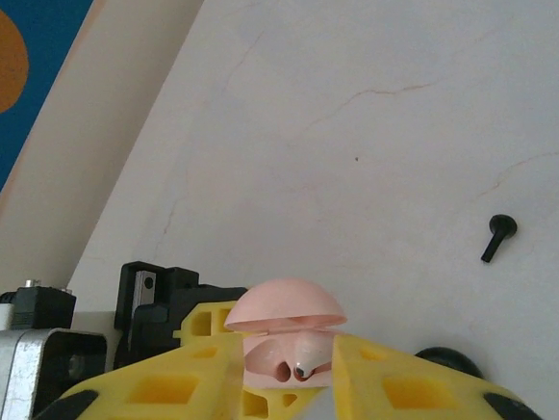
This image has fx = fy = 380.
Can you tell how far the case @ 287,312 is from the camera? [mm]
134 mm

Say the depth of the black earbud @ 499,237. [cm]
23 cm

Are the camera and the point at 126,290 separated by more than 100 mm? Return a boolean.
true

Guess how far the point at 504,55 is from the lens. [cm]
28 cm

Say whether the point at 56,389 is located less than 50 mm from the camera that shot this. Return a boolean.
false

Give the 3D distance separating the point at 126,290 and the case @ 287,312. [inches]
4 in

